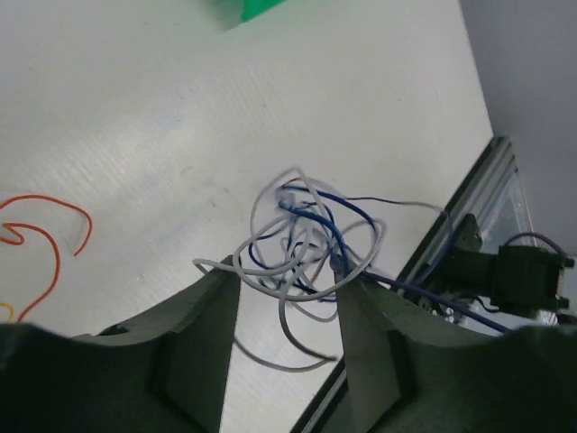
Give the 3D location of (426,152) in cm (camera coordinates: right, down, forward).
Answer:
(18.7, -9.6, 48.5)

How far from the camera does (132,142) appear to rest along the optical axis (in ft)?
0.804

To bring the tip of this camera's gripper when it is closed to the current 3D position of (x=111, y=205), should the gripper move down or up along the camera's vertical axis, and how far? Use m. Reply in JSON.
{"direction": "up", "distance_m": 0.029}

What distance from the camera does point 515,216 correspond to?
0.695 meters

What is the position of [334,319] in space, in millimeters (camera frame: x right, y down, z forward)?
(47, 106, 384)

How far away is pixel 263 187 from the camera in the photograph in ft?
1.042

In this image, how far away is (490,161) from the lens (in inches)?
24.59

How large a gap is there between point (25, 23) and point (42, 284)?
0.155m

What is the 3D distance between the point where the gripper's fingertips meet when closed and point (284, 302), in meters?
0.182

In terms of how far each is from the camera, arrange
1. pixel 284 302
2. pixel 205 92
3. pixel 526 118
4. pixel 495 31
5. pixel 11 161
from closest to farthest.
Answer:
pixel 11 161 → pixel 205 92 → pixel 284 302 → pixel 495 31 → pixel 526 118

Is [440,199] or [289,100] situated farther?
[440,199]

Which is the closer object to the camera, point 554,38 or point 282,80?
point 282,80

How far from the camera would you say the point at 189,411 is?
0.078 m

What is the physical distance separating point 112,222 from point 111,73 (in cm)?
10.0

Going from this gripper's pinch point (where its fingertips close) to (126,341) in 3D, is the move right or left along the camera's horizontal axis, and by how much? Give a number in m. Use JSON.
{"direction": "left", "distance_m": 0.027}

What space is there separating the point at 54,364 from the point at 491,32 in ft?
2.337

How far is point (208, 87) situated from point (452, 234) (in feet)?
1.390

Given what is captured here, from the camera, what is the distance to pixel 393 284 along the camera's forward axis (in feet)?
1.331

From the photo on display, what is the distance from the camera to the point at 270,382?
332 millimetres

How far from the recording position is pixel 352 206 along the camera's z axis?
392 mm

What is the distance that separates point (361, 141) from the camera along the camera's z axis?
398 mm

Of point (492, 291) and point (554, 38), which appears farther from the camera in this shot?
point (554, 38)

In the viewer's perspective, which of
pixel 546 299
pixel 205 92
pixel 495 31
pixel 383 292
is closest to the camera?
pixel 383 292

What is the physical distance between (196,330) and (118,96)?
0.213 m

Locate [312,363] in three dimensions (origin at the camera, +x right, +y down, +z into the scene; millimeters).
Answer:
(22, 147, 367)

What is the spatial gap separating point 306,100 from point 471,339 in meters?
0.316

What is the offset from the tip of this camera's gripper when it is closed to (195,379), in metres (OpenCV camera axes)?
(-0.021, 0.020, -0.067)
